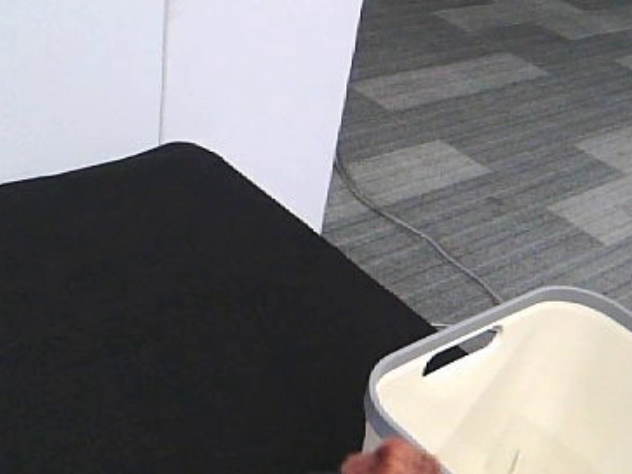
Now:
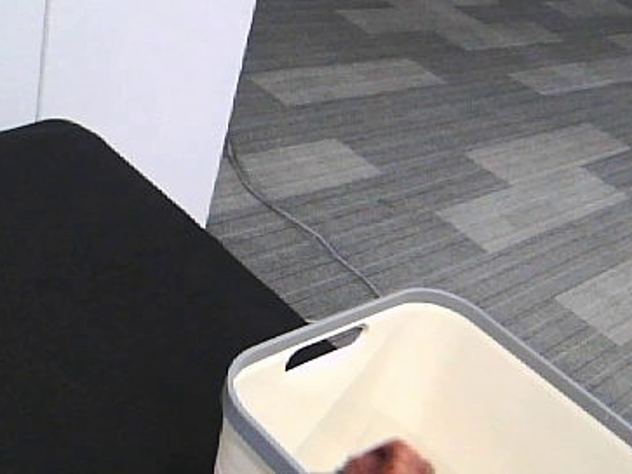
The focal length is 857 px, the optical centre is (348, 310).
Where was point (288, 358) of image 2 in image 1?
[425, 363]
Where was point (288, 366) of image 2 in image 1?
[425, 372]
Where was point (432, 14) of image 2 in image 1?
[532, 6]
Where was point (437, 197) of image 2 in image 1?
[548, 192]
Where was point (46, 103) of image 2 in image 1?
[167, 127]
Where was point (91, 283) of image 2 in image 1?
[222, 297]
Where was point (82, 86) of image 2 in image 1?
[200, 108]
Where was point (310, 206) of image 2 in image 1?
[419, 209]
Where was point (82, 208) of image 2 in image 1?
[208, 225]
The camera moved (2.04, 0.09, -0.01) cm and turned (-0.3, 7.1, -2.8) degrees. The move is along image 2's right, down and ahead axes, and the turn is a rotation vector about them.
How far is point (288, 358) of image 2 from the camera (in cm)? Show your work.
In image 1: (425, 363)
Lens distortion: small
Corrected for the turn = (425, 363) rotated by (0.3, -7.1, 2.8) degrees = (316, 359)
Disparity in x = 316 − 288 = 28 px
Pixels from centre = 316 − 348 = -32 px
Depth = (focal length × move right − pixels from centre × move ahead) / disparity = (857 × 2.04 − (-32) × (-0.01)) / 28 = (1748.28 − 0.32) / 28 = 1747.96 / 28 = 62.4 cm
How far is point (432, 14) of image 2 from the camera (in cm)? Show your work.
In image 1: (532, 6)
Lens distortion: small
Corrected for the turn = (532, 6) rotated by (0.3, -7.1, 2.8) degrees = (438, 14)
Disparity in x = 438 − 432 = 6 px, too small to triangulate
Depth by eye ≈ 462.4 cm
